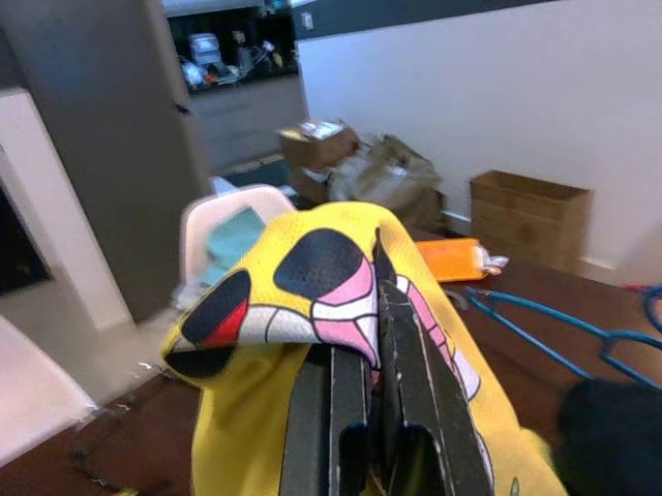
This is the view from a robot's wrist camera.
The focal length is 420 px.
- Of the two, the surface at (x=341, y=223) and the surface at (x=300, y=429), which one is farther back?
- Of the surface at (x=341, y=223) and the surface at (x=300, y=429), the camera is farther from the surface at (x=341, y=223).
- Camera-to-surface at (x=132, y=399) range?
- Along the camera's viewing axis, the surface at (x=132, y=399) is 500 millimetres out.
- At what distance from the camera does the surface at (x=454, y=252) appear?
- The surface at (x=454, y=252) has a depth from the camera of 687 millimetres.
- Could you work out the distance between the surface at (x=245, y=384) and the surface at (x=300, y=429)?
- In the real scene, the surface at (x=245, y=384) and the surface at (x=300, y=429) are separated by 32 millimetres, point to point.
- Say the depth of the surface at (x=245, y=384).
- From where the picture was taken, the surface at (x=245, y=384) is about 95 millimetres away.
